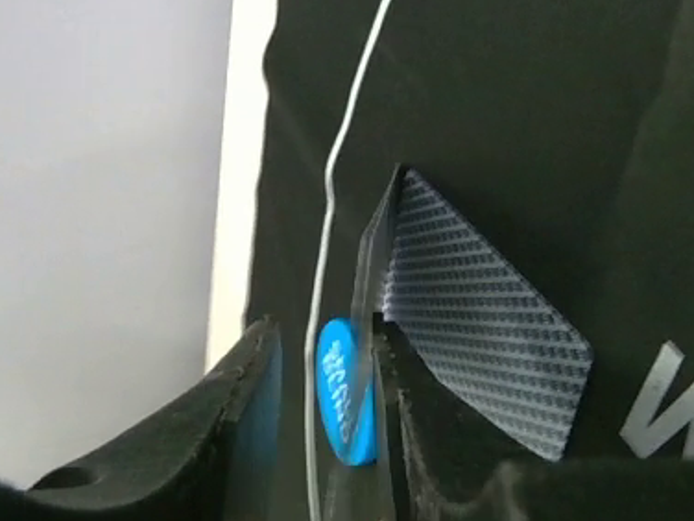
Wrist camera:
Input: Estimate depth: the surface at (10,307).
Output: Roughly 20.4 in.
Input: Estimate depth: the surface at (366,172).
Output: Roughly 9.1 in.
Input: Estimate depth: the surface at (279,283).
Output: Roughly 13.4 in.
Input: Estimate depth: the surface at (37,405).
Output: Roughly 23.0 in.
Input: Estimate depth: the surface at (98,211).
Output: Roughly 19.5 in.
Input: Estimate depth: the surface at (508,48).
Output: Roughly 6.0 in.
